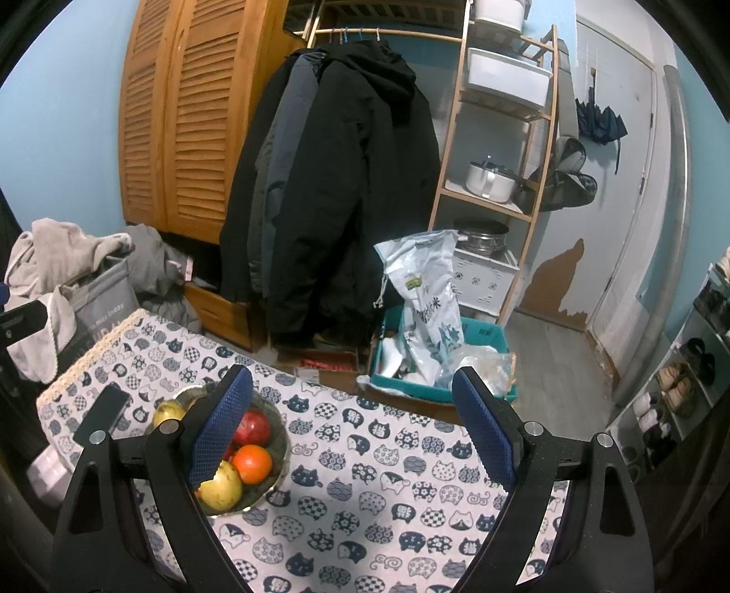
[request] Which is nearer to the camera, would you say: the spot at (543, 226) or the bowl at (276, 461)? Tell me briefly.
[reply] The bowl at (276, 461), by the look of it.
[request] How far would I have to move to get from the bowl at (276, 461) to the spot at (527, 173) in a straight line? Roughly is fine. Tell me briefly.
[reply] Just about 1.10 meters.
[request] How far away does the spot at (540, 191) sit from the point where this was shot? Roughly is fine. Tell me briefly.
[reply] 0.61 meters from the camera.
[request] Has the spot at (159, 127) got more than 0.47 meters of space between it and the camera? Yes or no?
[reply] yes
